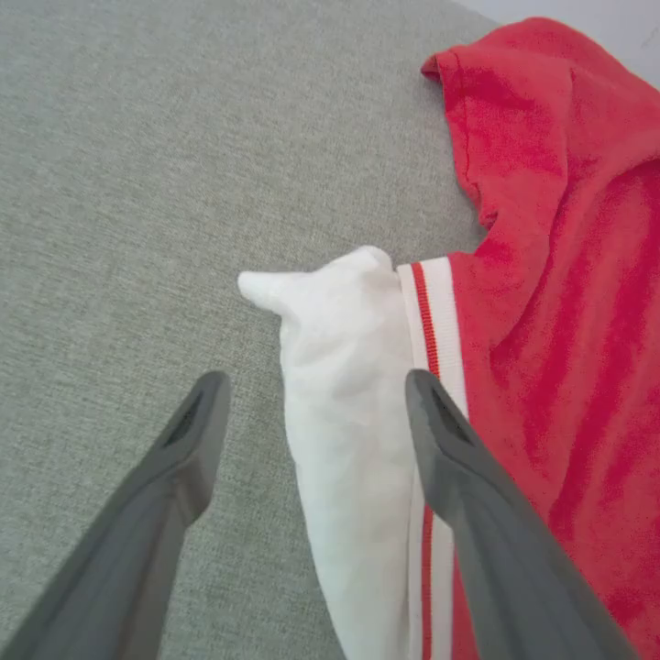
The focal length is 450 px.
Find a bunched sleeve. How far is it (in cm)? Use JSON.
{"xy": [337, 386], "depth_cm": 13.3}
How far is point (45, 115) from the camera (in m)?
0.175
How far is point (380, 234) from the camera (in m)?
0.187
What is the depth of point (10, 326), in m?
0.143
